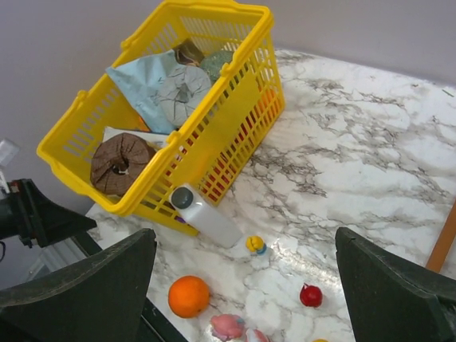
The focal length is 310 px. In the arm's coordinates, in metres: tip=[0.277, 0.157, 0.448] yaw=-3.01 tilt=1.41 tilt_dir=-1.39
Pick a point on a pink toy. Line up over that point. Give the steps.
Pink toy: pixel (227, 328)
Where the gripper would land: (344, 331)
Offset right in the picture ≈ -0.184 m
Offset up in the picture ≈ 0.009 m
Picture right, in the arm's axes = (cos(yaw), sin(yaw)) = (cos(-3.01), sin(-3.01)) = (-0.991, -0.131)
Picture up, in the arm's axes = (-sin(yaw), cos(yaw)) = (0.131, -0.991)
Move = offset right × picture right + offset up × picture up = -0.184 × (-0.991, -0.131) + 0.009 × (0.131, -0.991) = (0.184, 0.015) m
New position = tip + move = (0.277, 0.157) + (0.184, 0.015) = (0.461, 0.172) m
Distance to move = √(0.184² + 0.015²) = 0.185 m
Lined up already (within 0.02 m)? 0.185 ≥ 0.02, so no
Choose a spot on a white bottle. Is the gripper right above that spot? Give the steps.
White bottle: pixel (192, 206)
Where the gripper would land: (344, 331)
Offset right in the picture ≈ -0.199 m
Offset up in the picture ≈ 0.183 m
Picture right, in the arm's axes = (cos(yaw), sin(yaw)) = (cos(-3.01), sin(-3.01)) = (-0.991, -0.131)
Picture up, in the arm's axes = (-sin(yaw), cos(yaw)) = (0.131, -0.991)
Move = offset right × picture right + offset up × picture up = -0.199 × (-0.991, -0.131) + 0.183 × (0.131, -0.991) = (0.221, -0.155) m
New position = tip + move = (0.277, 0.157) + (0.221, -0.155) = (0.498, 0.002) m
Distance to move = √(0.221² + (-0.155)²) = 0.270 m
Lined up (within 0.02 m)? 0.270 ≥ 0.02, so no
